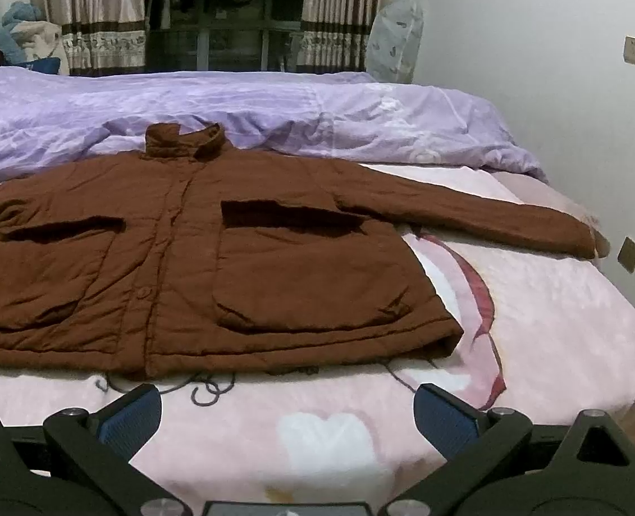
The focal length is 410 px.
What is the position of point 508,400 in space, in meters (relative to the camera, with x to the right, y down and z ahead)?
(0.164, 0.117, 0.314)

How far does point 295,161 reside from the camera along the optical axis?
0.712 metres

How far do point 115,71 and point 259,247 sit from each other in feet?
7.940

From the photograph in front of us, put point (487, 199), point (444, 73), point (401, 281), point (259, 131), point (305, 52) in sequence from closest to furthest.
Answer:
1. point (401, 281)
2. point (487, 199)
3. point (259, 131)
4. point (444, 73)
5. point (305, 52)

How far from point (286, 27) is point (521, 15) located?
2.384 m

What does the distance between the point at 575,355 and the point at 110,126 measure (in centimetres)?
88.2

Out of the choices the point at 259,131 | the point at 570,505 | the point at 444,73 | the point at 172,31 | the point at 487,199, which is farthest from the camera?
the point at 172,31

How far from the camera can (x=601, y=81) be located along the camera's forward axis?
112.1 centimetres

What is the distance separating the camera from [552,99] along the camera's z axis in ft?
4.527

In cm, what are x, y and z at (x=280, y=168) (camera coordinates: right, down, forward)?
(-6.0, -15.0, 68.5)

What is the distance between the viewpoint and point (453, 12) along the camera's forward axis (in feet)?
6.416

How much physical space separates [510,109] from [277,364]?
1.766 meters

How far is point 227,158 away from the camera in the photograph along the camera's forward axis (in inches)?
28.51

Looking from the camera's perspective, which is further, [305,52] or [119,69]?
[305,52]

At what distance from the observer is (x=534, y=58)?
143.7 centimetres

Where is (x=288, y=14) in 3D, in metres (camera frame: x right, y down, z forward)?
(-0.220, -2.157, 3.236)

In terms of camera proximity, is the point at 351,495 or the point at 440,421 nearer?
the point at 440,421

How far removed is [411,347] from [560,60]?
156.3 centimetres

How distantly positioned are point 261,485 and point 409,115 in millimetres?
957

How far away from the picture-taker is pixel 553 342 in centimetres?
38.8

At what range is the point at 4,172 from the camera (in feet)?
2.127

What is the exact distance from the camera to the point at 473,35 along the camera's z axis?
72.00 inches
